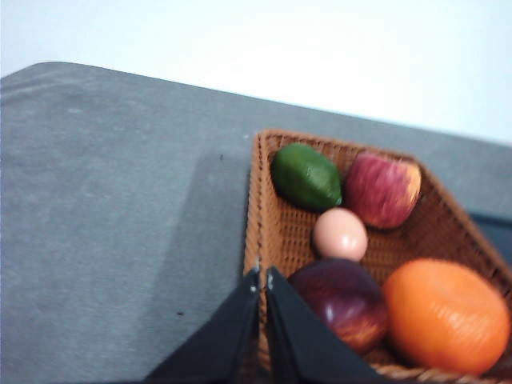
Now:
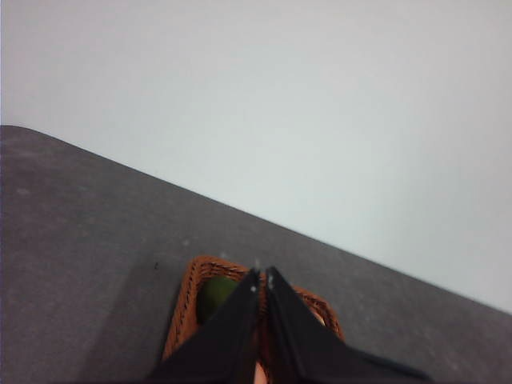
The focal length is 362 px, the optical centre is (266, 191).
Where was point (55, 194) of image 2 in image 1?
[106, 109]
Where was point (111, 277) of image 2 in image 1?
[179, 169]
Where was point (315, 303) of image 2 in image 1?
[400, 160]
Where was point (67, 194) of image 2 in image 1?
[118, 108]
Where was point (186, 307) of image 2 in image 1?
[262, 168]
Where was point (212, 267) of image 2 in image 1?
[279, 140]
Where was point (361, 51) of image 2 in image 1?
out of view
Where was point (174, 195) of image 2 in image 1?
[223, 100]
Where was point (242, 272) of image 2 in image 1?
[310, 140]
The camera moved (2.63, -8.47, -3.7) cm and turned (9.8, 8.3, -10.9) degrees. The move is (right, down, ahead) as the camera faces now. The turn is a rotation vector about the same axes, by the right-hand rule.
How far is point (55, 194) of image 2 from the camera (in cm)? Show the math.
Match in image 1: (106, 109)
Lens distortion: small
Corrected for the turn = (106, 109) rotated by (-9.8, -8.3, 10.9) degrees = (59, 133)
Shift in y = 133 − 194 = -61 px
Pixels from centre = 133 − 191 = -58 px
Depth = (focal length × move down − pixels from centre × move ahead) / shift = (362 × (-8.47) − (-58) × (-3.7)) / (-61) = (-3066.14 − 214.6) / (-61) = -3280.74 / (-61) = 53.8 cm
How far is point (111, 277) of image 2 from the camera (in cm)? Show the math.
Match in image 1: (179, 169)
Lens distortion: small
Corrected for the turn = (179, 169) rotated by (-9.8, -8.3, 10.9) degrees = (121, 209)
Shift in y = 209 − 277 = -68 px
Pixels from centre = 209 − 191 = 18 px
Depth = (focal length × move down − pixels from centre × move ahead) / shift = (362 × (-8.47) − 18 × (-3.7)) / (-68) = (-3066.14 − (-66.6)) / (-68) = -2999.54 / (-68) = 44.1 cm
